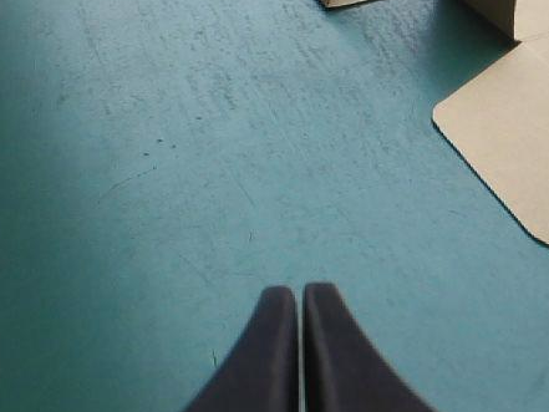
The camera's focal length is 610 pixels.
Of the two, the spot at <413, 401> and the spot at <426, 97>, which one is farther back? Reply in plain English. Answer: Out of the spot at <413, 401> and the spot at <426, 97>, the one further from the camera is the spot at <426, 97>.
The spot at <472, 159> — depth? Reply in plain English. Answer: The image puts the spot at <472, 159> at a depth of 367 mm.
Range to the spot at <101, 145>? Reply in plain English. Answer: Along the camera's viewing axis, the spot at <101, 145> is 381 mm out.
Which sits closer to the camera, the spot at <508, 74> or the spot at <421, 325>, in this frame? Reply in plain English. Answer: Looking at the spot at <508, 74> and the spot at <421, 325>, the camera sits closer to the spot at <421, 325>.
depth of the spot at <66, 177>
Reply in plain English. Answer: In camera coordinates, the spot at <66, 177> has a depth of 364 mm.
